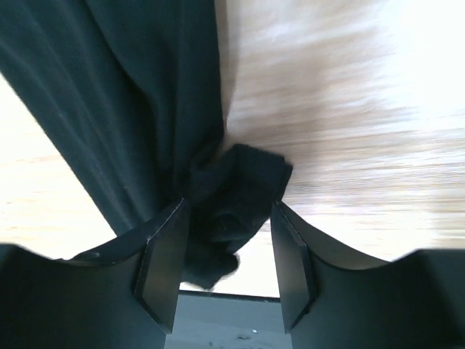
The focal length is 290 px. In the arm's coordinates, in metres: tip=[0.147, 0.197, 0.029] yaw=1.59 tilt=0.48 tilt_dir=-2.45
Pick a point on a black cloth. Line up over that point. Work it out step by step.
Black cloth: at (117, 76)
Going straight down, the gripper lands at: (228, 208)
Error right in the image ≈ -0.057 m
Error up in the image ≈ 0.063 m
Image right, in the arm's axes = (cos(yaw), sin(yaw)) = (cos(1.59), sin(1.59)) = (-0.019, 1.000)
Image up, in the arm's axes = (-sin(yaw), cos(yaw)) = (-1.000, -0.019)
Move = error right × image right + error up × image up = -0.057 × (-0.019, 1.000) + 0.063 × (-1.000, -0.019) = (-0.062, -0.058) m
Goal = tip + move = (0.147, 0.197) + (-0.062, -0.058) = (0.085, 0.139) m
Distance to move = √((-0.062)² + (-0.058)²) = 0.085 m
Lined up already (within 0.02 m)? 0.085 ≥ 0.02, so no
